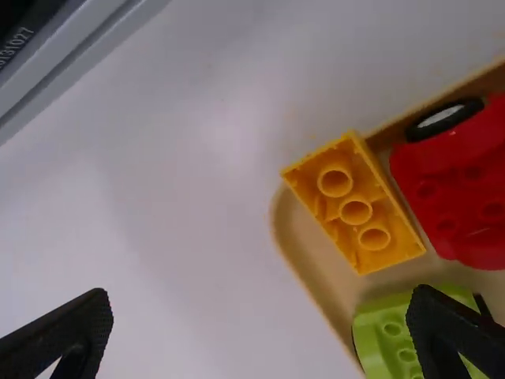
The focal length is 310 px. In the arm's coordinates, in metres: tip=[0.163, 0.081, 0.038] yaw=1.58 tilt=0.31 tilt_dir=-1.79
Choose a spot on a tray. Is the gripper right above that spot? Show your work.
Tray: at (297, 235)
Spot straight below the gripper: (300, 210)
Offset right in the picture: about -0.001 m
Offset up in the picture: about -0.014 m
Picture right, in the arm's axes = (cos(yaw), sin(yaw)) = (cos(1.58), sin(1.58)) = (-0.009, 1.000)
Picture up, in the arm's axes = (-sin(yaw), cos(yaw)) = (-1.000, -0.009)
Move = offset right * picture right + offset up * picture up = -0.001 * (-0.009, 1.000) + (-0.014) * (-1.000, -0.009) = (0.014, -0.001) m
Goal = tip + move = (0.163, 0.081) + (0.014, -0.001) = (0.177, 0.080) m
Length of the move = sqrt(0.014^2 + (-0.001)^2) = 0.014 m
Lined up (within 0.02 m)? 0.014 < 0.02, so yes
